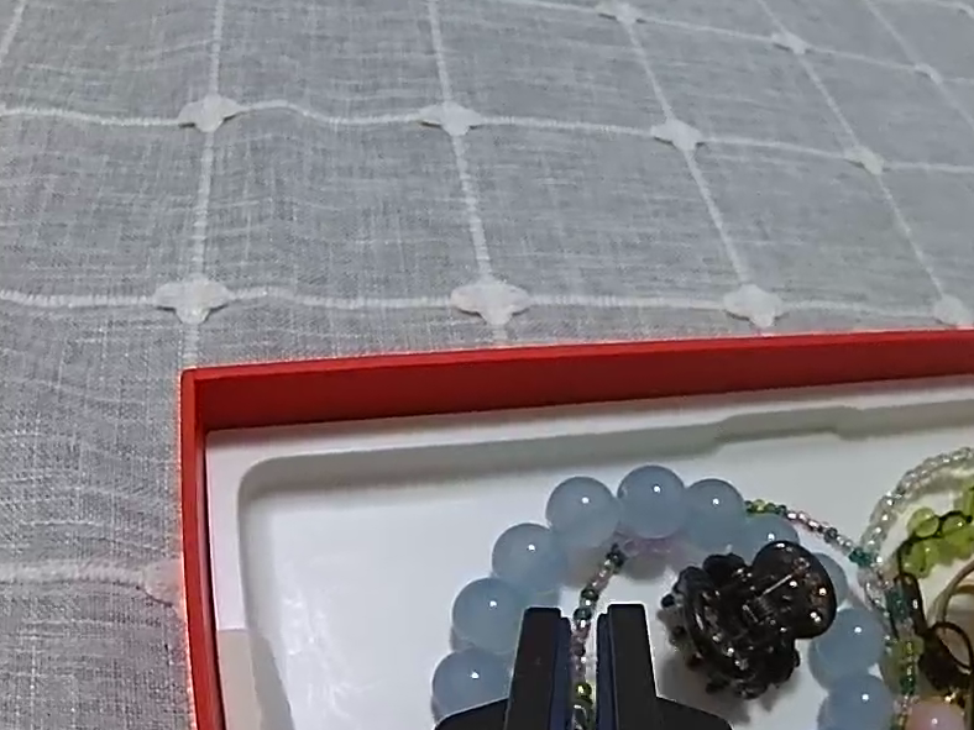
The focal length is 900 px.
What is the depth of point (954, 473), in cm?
17.3
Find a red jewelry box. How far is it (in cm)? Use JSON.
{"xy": [503, 392], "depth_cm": 14.6}
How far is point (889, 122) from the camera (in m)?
0.326
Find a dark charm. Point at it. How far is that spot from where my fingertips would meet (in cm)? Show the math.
Where the fingertips would meet: pixel (594, 615), depth: about 13.1 cm
Dark charm: pixel (736, 614), depth: about 13.3 cm
Ahead = object depth - fingertip depth = 13.3 - 13.1 = 0.2 cm
Right of the fingertips: about 2.2 cm
Down from the fingertips: about 0.1 cm
Straight-line distance = sqrt(ahead^2 + right^2 + down^2) = sqrt(0.2^2 + 2.2^2 + 0.1^2) = 2.2 cm
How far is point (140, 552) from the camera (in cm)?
16.0
